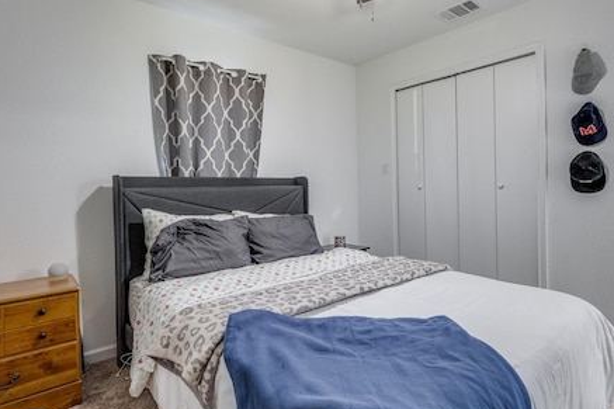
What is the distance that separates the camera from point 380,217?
13.4 ft

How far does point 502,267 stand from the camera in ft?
10.5

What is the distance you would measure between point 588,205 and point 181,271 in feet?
9.25

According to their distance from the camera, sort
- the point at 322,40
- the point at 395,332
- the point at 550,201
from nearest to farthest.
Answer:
the point at 395,332 < the point at 550,201 < the point at 322,40

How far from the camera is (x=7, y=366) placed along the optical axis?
1.75m

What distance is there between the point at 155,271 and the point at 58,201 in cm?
83

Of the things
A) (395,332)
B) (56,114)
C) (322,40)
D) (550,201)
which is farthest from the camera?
(322,40)

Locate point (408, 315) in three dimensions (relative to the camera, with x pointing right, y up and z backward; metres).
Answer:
(0.41, -0.45, -1.53)

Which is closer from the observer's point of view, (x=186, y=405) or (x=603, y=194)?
(x=186, y=405)

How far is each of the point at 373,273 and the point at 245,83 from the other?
2.02 meters

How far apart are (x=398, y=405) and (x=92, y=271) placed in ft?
7.44

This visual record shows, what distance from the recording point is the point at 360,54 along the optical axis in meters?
3.83

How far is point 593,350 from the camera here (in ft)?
4.97

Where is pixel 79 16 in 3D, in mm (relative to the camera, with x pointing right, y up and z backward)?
(-1558, 1287, -2317)

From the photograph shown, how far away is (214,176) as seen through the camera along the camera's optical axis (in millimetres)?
2932

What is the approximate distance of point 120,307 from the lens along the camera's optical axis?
2.31 metres

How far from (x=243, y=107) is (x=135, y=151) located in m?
1.00

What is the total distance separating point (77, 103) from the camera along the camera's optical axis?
233 centimetres

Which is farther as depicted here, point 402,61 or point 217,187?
point 402,61

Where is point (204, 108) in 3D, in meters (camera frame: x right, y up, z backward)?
(-0.84, 0.78, -2.85)

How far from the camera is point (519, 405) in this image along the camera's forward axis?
1053mm

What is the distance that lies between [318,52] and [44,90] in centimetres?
252

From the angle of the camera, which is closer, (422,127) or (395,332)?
(395,332)
